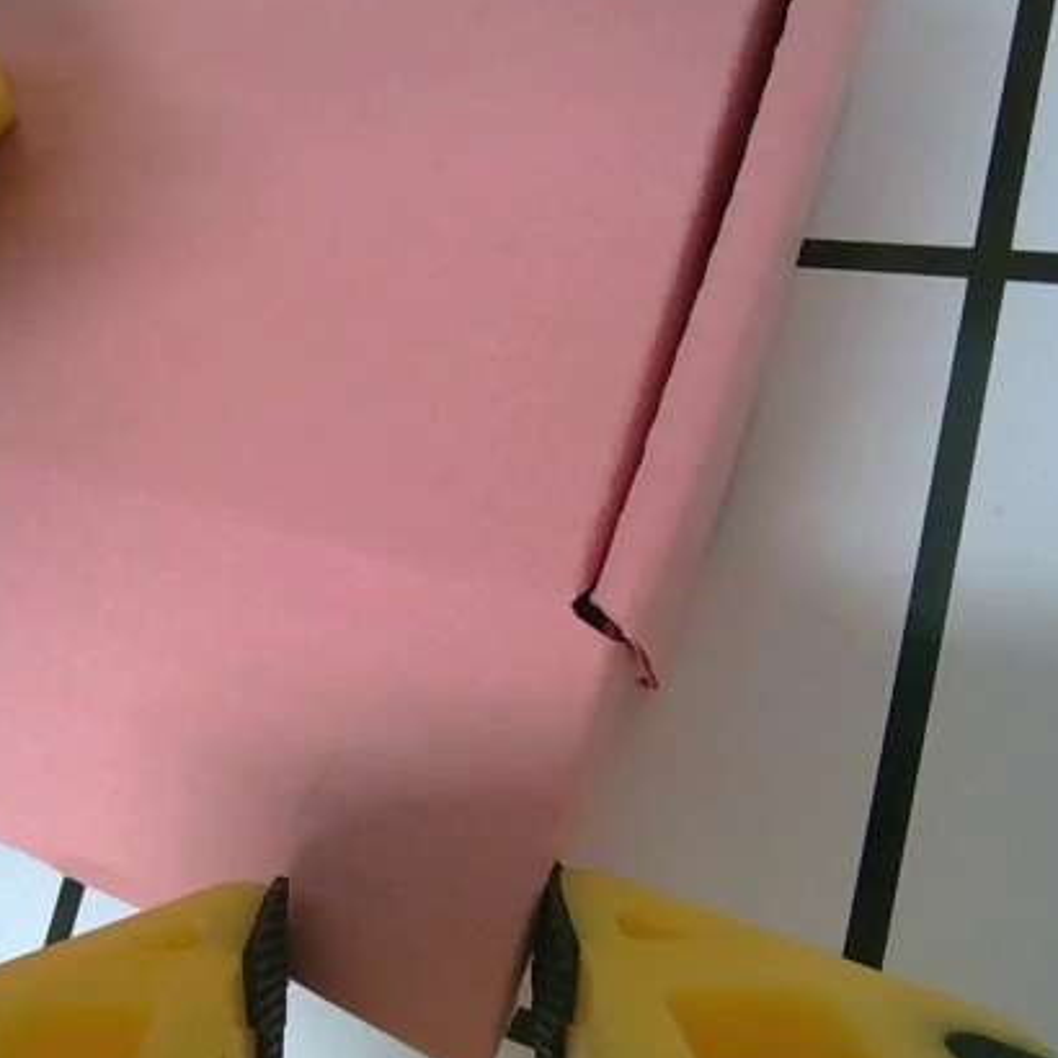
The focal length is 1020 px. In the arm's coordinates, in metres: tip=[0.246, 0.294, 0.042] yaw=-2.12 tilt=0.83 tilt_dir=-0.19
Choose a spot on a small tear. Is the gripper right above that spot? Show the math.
Small tear: at (607, 620)
Going straight down, the gripper lands at: (415, 933)
Gap right in the picture: about 0.020 m
Gap up in the picture: about 0.027 m
Picture right, in the arm's axes = (cos(yaw), sin(yaw)) = (cos(-2.12), sin(-2.12)) = (-0.522, -0.853)
Picture up, in the arm's axes = (-sin(yaw), cos(yaw)) = (0.853, -0.522)
Move = gap right * picture right + gap up * picture up = 0.020 * (-0.522, -0.853) + 0.027 * (0.853, -0.522) = (0.013, -0.031) m
Goal = tip + move = (0.246, 0.294) + (0.013, -0.031) = (0.259, 0.263) m
Length of the move = sqrt(0.013^2 + (-0.031)^2) = 0.034 m
Lined up (within 0.02 m)? 0.034 >= 0.02, so no
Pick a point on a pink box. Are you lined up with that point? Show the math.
Pink box: at (285, 367)
Going straight down, the gripper lands at: (415, 933)
Gap right in the picture: about -0.011 m
Gap up in the picture: about 0.058 m
Picture right, in the arm's axes = (cos(yaw), sin(yaw)) = (cos(-2.12), sin(-2.12)) = (-0.522, -0.853)
Picture up, in the arm's axes = (-sin(yaw), cos(yaw)) = (0.853, -0.522)
Move = gap right * picture right + gap up * picture up = -0.011 * (-0.522, -0.853) + 0.058 * (0.853, -0.522) = (0.055, -0.021) m
Goal = tip + move = (0.246, 0.294) + (0.055, -0.021) = (0.301, 0.273) m
Length of the move = sqrt(0.055^2 + (-0.021)^2) = 0.059 m
Lined up (within 0.02 m)? 0.059 >= 0.02, so no
